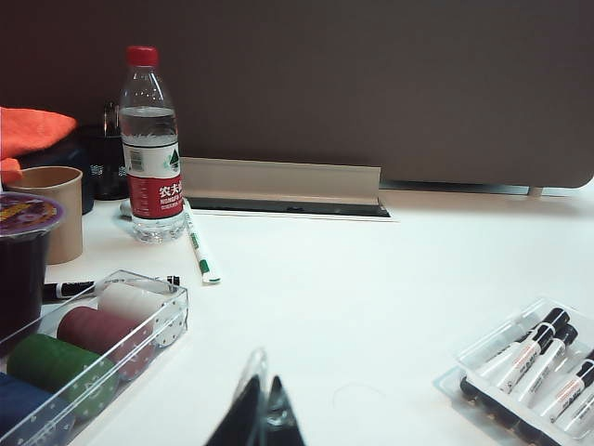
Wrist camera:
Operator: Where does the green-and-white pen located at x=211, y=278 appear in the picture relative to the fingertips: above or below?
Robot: In the picture, the green-and-white pen located at x=211, y=278 is above the fingertips.
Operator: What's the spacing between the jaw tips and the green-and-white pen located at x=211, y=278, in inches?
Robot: Around 14.5 inches, I'd say.
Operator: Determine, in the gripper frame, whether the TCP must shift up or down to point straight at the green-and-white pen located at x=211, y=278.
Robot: Move down.
